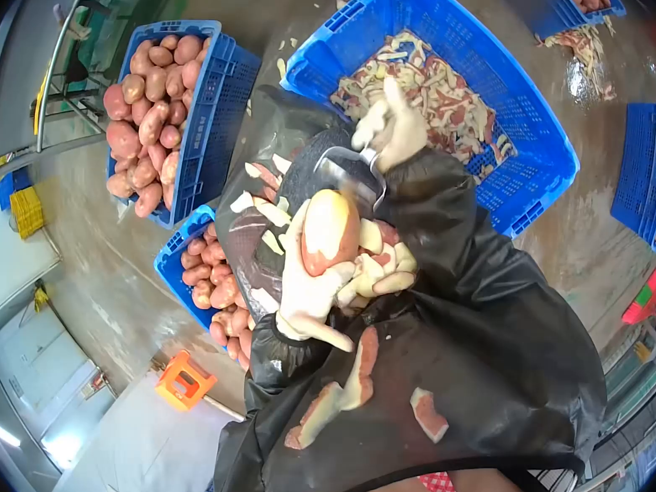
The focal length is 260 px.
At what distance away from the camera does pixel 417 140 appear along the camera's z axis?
0.266m

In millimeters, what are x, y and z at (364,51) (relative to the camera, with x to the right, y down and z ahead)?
(98, -527, 548)

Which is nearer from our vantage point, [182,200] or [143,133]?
[143,133]

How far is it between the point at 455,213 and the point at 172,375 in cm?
192.9

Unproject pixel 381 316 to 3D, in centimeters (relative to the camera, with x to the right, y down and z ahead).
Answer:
(6.7, 8.9, 31.4)

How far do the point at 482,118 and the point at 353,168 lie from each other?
1.815 ft

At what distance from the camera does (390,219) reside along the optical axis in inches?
12.92

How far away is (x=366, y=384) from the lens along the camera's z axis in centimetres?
20.7

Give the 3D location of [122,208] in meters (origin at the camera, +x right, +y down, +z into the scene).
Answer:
(-1.083, -0.189, 1.024)

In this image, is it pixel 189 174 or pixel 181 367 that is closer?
pixel 189 174

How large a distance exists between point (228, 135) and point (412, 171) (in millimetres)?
652

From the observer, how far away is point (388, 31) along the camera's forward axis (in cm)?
51.4

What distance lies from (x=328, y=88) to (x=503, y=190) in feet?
1.777

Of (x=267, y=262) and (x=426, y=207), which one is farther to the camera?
(x=267, y=262)

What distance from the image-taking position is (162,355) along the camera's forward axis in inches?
64.33

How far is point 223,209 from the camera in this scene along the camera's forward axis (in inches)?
16.15

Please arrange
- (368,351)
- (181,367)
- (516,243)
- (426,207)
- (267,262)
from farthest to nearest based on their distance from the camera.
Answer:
(181,367) > (516,243) > (267,262) > (426,207) > (368,351)

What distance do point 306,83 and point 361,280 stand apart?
17.09 inches

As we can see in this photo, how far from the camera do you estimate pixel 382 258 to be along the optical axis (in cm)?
32.6

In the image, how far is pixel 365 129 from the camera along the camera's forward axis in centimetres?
28.2

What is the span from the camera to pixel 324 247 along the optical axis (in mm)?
281

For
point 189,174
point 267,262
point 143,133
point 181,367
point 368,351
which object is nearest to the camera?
point 368,351

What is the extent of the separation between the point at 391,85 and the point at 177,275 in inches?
32.58
